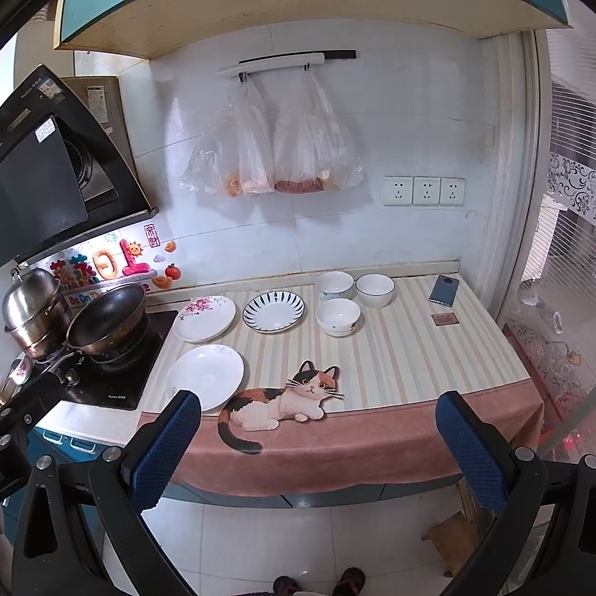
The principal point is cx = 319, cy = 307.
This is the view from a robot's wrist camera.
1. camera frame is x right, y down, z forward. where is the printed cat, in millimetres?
(-145, 212, 586)
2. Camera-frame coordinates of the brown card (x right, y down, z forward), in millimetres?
(348, 22, 754)
